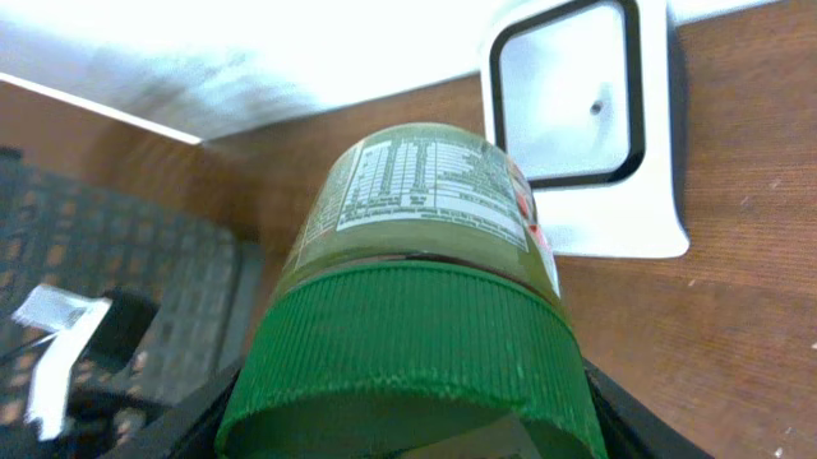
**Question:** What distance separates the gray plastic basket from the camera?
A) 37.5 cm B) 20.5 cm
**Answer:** A) 37.5 cm

